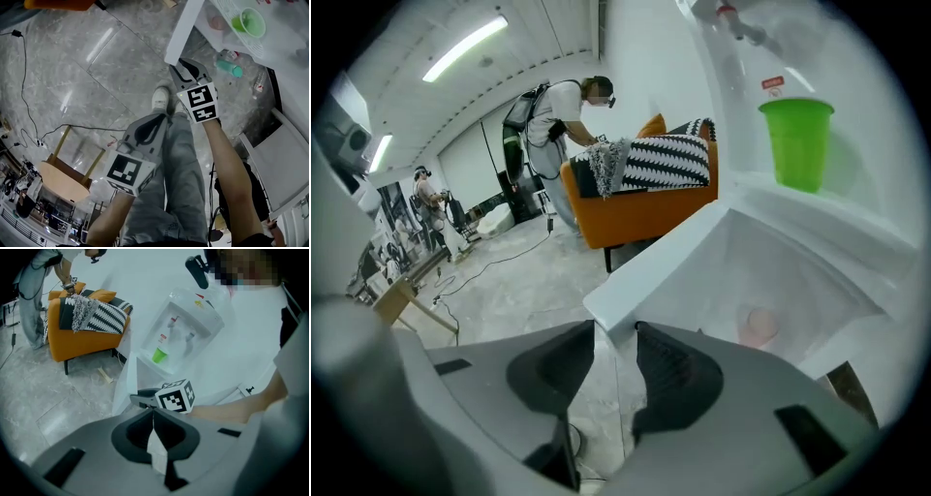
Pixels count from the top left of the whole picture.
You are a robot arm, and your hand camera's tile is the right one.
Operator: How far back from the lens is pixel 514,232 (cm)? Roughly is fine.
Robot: 212 centimeters
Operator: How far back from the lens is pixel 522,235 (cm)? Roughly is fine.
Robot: 178 centimeters
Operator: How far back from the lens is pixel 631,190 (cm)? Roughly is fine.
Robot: 51 centimeters
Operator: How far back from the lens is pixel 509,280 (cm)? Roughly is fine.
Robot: 90 centimeters
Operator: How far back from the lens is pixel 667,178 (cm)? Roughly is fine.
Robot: 48 centimeters
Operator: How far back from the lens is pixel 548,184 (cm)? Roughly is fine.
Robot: 102 centimeters
